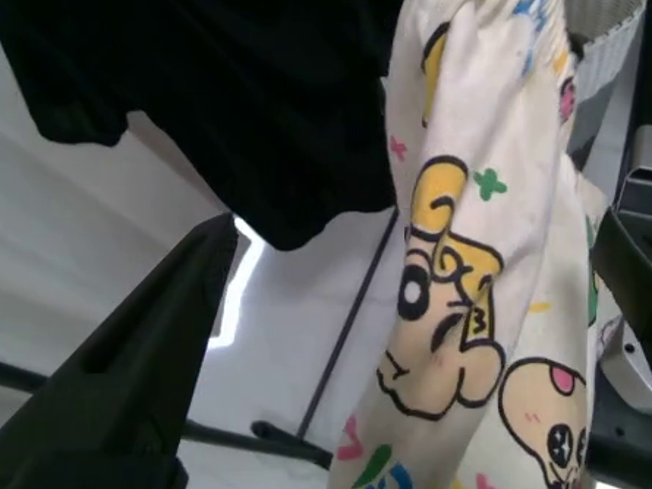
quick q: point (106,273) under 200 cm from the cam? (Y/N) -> Y
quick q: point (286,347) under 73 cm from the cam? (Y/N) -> N
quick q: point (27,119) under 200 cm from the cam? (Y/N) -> Y
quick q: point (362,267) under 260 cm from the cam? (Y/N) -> Y
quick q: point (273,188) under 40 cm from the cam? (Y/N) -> N
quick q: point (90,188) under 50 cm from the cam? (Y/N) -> N
